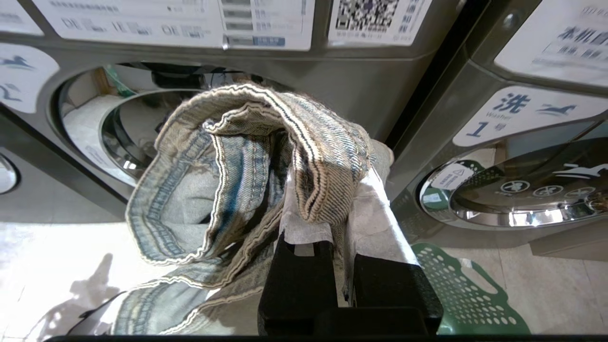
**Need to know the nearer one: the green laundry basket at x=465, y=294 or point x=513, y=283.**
That's the green laundry basket at x=465, y=294.

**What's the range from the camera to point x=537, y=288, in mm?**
Somewhere near 1127 millimetres.

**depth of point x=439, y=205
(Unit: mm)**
Estimated at 752 millimetres.

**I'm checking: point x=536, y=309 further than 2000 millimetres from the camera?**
No

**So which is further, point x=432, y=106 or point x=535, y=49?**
point x=432, y=106

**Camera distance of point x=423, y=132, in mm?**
Around 542 millimetres.

